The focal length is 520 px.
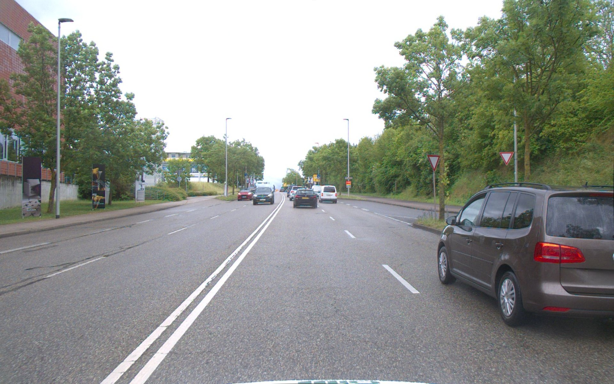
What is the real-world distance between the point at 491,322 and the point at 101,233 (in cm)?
1711

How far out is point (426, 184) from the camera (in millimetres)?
50303

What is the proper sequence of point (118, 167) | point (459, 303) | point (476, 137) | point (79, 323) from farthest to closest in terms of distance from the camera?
1. point (118, 167)
2. point (476, 137)
3. point (459, 303)
4. point (79, 323)

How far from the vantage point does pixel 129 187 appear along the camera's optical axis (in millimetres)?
55471

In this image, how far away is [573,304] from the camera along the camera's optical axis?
4.91 m

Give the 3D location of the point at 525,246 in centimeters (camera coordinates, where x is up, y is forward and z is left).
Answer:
(-62, 582, -240)

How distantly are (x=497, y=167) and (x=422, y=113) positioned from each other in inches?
715

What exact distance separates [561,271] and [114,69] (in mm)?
31602

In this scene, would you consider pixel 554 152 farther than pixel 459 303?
Yes

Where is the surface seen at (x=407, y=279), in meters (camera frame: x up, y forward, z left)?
(-1.51, 9.00, -1.67)

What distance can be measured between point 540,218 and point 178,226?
18736 millimetres

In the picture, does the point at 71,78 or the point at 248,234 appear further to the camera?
the point at 71,78

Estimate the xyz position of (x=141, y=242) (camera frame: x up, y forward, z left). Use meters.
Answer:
(-1.57, 16.05, 5.30)

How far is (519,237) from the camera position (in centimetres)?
595

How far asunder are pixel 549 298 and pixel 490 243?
5.14 feet

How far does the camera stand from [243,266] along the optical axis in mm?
10456

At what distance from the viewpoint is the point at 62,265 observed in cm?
1130

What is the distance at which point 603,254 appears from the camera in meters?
4.79

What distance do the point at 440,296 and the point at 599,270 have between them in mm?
3080

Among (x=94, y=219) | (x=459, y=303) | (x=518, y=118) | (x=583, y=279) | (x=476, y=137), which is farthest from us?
(x=476, y=137)

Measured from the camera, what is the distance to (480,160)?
37789mm

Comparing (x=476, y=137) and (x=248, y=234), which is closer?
(x=248, y=234)

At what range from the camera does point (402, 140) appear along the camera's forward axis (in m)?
60.0
